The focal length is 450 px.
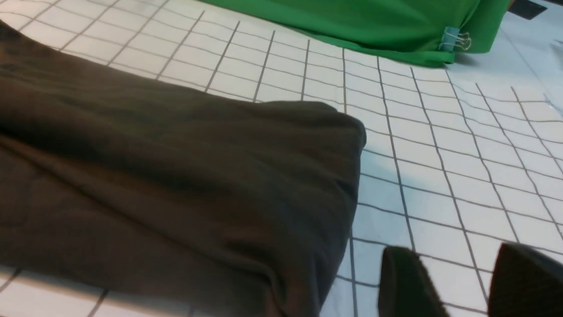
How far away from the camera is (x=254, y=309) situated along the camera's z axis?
0.244 meters

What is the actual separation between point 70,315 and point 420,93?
0.454m

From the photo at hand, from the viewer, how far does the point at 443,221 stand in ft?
1.207

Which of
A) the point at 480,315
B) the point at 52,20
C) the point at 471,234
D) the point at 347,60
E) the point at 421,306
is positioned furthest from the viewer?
the point at 347,60

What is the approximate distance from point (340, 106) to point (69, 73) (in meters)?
0.264

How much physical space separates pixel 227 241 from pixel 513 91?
532 millimetres

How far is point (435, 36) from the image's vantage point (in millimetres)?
621

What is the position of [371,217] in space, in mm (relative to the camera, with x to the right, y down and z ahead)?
(70, 46, 352)

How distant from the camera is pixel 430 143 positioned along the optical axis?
463 mm

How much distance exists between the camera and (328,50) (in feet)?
1.966

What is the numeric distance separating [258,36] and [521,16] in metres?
0.726

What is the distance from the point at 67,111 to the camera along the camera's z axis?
0.265 metres

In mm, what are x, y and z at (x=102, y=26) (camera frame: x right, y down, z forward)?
(-198, -146, 511)

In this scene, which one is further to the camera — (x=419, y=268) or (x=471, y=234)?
(x=471, y=234)

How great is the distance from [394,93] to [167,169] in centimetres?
35.6

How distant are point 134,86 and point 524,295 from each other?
1.160 ft

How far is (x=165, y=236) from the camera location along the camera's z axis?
9.60 inches

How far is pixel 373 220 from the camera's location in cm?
34.9

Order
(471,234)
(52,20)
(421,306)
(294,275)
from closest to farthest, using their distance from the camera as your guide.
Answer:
(421,306) → (294,275) → (471,234) → (52,20)

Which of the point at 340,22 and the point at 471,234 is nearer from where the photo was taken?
the point at 471,234

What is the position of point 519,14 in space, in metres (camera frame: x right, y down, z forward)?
(0.537, -0.326, 1.027)

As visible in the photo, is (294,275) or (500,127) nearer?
(294,275)

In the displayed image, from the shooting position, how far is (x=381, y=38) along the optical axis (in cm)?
62.7
